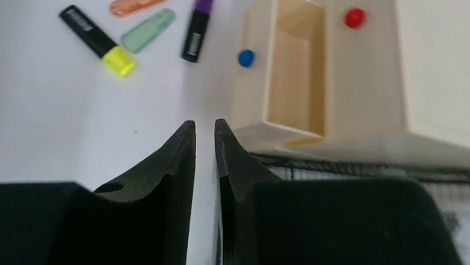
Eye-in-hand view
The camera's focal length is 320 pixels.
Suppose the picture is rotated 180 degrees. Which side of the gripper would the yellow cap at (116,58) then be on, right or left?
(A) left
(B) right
B
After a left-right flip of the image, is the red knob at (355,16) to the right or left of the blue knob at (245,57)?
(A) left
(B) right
A
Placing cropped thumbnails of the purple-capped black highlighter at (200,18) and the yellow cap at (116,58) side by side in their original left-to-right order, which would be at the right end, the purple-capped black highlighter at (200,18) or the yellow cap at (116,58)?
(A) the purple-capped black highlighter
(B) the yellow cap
A
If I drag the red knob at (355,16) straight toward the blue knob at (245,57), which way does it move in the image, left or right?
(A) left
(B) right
A
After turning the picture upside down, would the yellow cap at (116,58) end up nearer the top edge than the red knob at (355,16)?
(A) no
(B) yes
B
